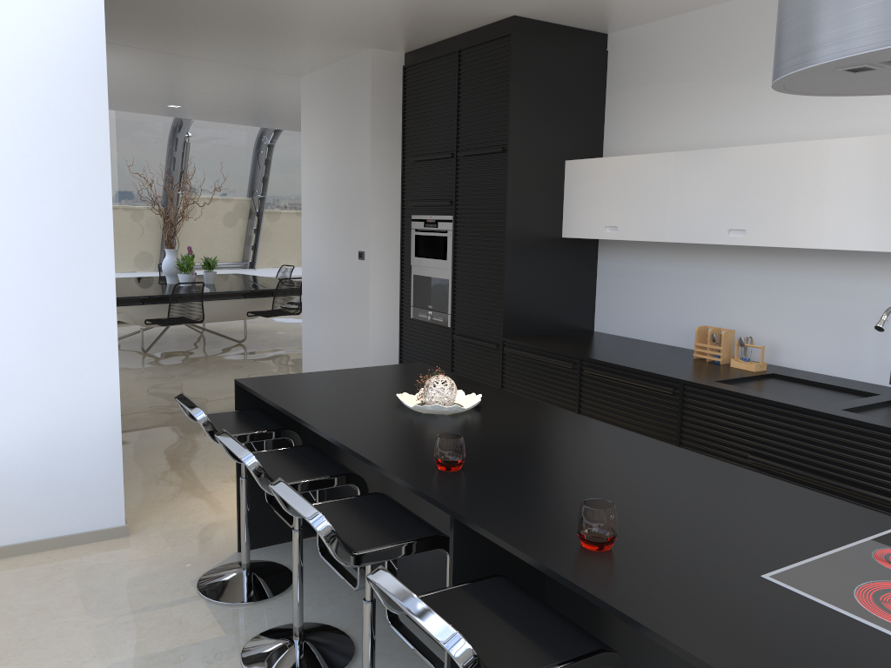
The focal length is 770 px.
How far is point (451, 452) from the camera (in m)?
2.33
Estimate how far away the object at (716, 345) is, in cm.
440.1
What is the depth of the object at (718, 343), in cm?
434.1
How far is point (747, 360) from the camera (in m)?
4.14
